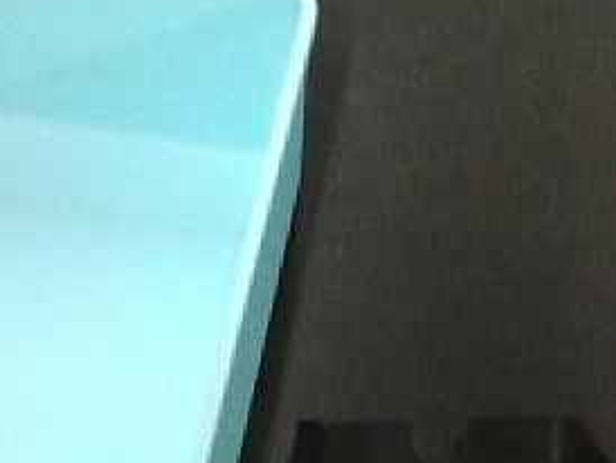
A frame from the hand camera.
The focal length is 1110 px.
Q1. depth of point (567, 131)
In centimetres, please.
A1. roughly 40.3 cm

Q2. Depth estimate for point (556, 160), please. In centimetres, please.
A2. roughly 39.8 cm

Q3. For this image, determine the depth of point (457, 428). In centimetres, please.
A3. roughly 36.1 cm

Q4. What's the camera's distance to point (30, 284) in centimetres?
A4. roughly 38.5 cm

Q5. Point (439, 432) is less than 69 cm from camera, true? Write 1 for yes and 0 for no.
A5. 1

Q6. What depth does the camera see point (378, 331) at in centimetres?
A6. roughly 37.7 cm

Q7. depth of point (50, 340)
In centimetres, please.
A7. roughly 37.7 cm

